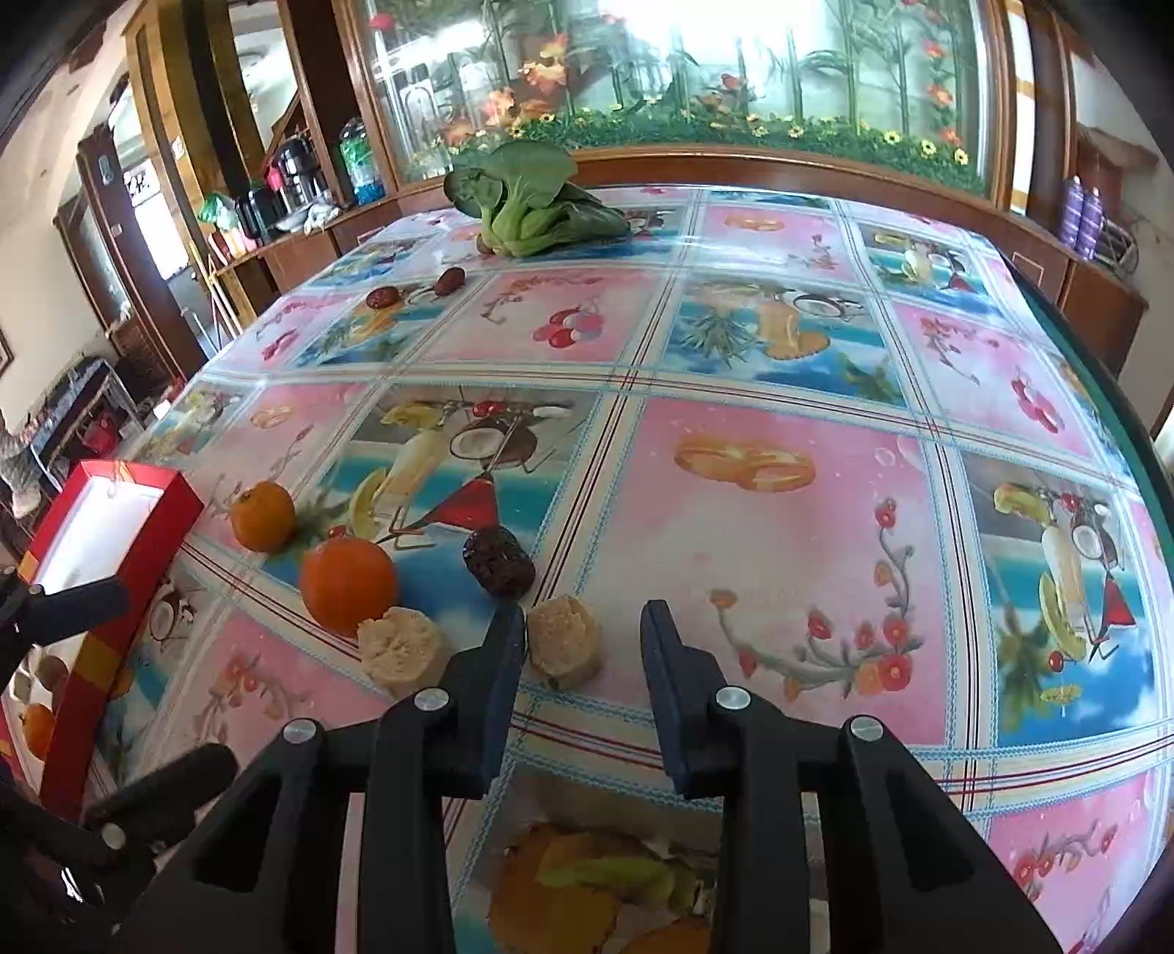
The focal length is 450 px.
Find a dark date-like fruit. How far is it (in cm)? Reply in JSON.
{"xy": [499, 564], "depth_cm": 13.1}
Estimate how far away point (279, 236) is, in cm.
113.2
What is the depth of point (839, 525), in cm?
13.6
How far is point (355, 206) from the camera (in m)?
1.104
